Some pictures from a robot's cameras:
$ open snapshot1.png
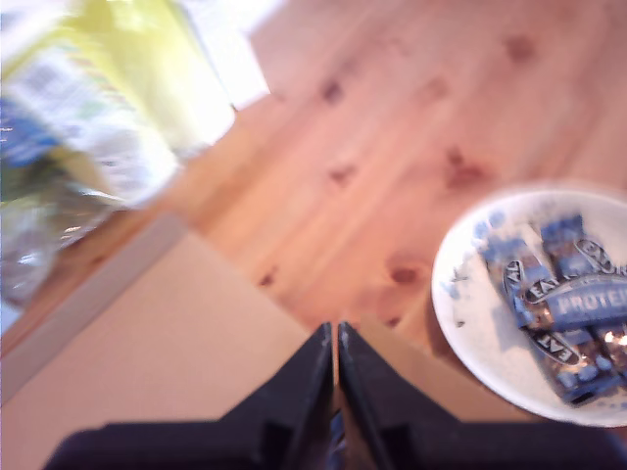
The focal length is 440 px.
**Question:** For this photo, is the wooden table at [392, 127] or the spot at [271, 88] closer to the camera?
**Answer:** The closer one is the wooden table at [392, 127].

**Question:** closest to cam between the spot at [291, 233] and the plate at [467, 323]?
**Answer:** It looks like the plate at [467, 323] is nearer.

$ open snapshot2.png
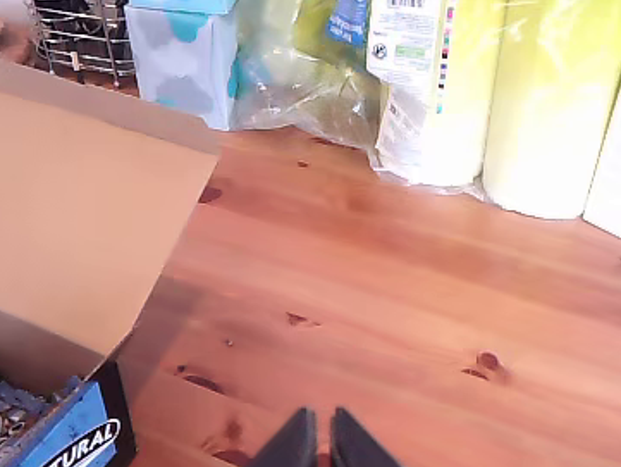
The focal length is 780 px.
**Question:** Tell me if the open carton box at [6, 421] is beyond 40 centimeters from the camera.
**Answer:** Yes

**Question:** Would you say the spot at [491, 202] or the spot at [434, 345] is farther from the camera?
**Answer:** It's the spot at [491, 202].

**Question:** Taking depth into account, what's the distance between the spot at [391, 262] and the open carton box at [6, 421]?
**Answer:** Estimated: 31.9 centimeters.

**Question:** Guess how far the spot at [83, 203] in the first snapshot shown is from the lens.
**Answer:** It's 54.8 centimeters away.

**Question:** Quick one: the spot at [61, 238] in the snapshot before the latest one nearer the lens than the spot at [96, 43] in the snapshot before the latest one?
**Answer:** No

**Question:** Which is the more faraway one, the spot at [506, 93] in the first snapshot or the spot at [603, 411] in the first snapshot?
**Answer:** The spot at [506, 93] in the first snapshot, by depth.

